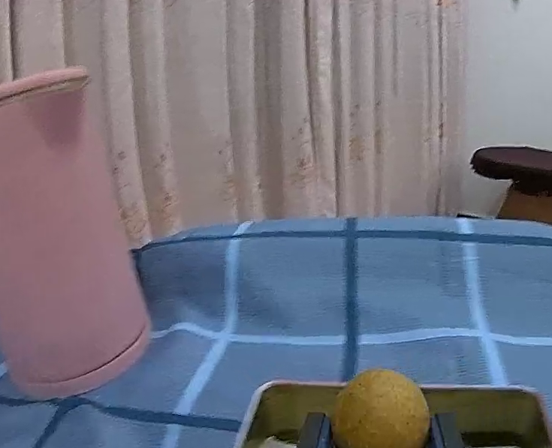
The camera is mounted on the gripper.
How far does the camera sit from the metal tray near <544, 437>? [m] Its depth is about 0.17 m.
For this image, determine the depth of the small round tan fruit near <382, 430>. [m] 0.10 m, roughly.
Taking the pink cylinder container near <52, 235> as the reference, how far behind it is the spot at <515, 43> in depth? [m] Around 1.85 m, I think.
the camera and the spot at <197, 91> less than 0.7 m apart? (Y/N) N
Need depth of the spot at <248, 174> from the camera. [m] Depth: 1.36 m.
